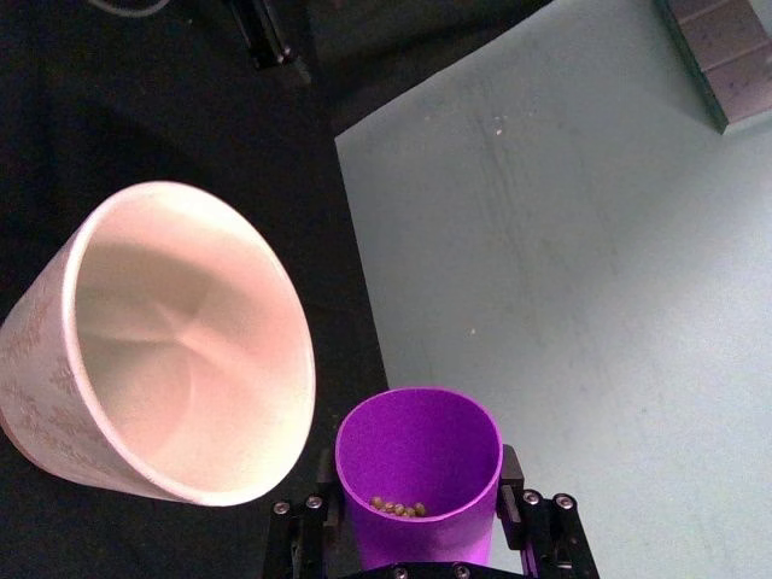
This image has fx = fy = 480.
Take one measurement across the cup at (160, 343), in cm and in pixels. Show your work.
Actual size ≈ 12.1 cm
Edges: (139, 494), (183, 184)
Size in pixels = sqrt((183 - 139)^2 + (494 - 184)^2) = 313 px
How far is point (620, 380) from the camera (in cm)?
67.5
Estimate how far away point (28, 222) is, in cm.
21.9
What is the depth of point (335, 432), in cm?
39.0
